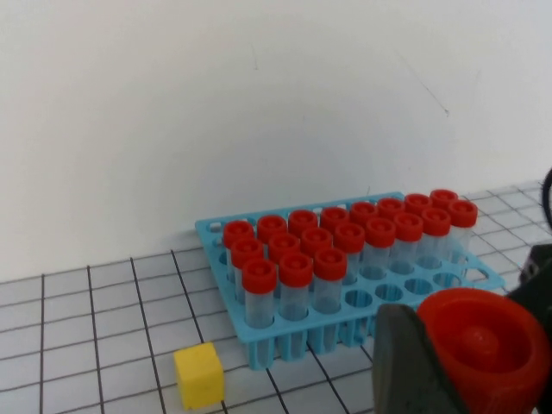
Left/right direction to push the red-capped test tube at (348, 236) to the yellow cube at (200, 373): left.
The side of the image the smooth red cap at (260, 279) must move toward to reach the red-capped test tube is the right.
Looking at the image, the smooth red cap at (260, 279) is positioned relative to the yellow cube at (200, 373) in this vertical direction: up.
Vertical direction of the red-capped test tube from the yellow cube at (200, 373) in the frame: up
